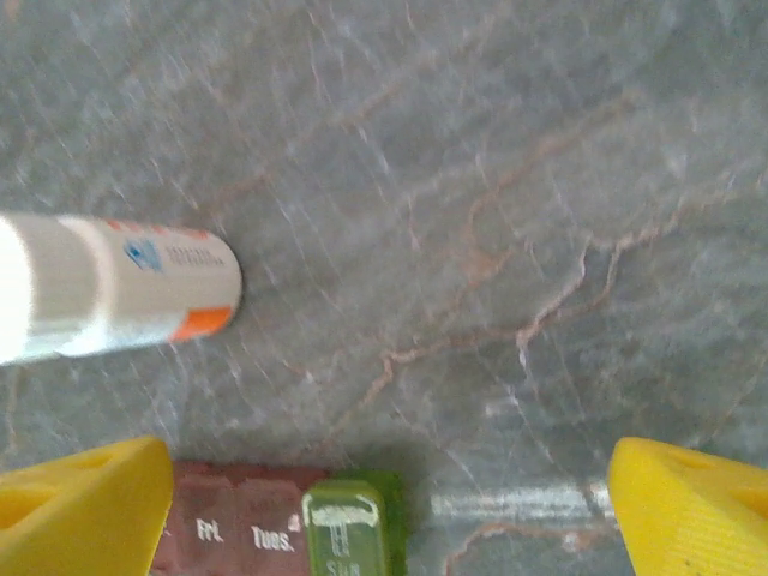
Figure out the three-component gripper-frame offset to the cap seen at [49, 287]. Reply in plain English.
Travel 9.0 cm left, 1.8 cm up and 4.1 cm forward.

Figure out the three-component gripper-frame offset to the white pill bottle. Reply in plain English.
Travel 8.6 cm left, 1.4 cm up and 5.0 cm forward.

